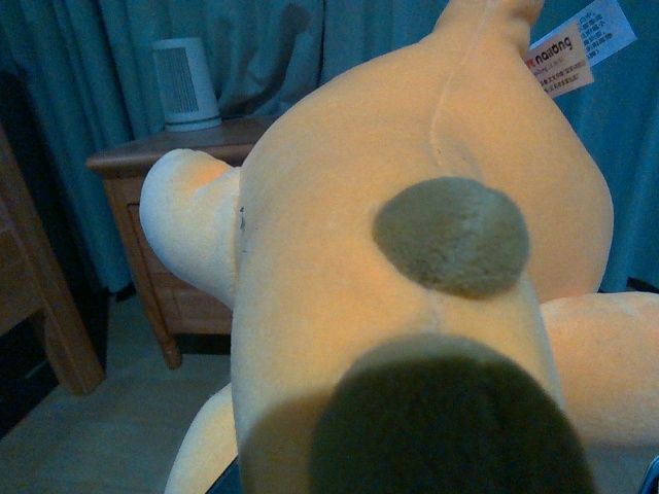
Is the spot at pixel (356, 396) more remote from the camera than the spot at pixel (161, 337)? No.
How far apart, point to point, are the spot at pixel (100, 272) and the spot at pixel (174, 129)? 0.57m.
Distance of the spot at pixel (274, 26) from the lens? 0.89m.
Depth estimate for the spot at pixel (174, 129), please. 0.91m.
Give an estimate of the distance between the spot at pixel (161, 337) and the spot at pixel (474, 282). 0.93m.
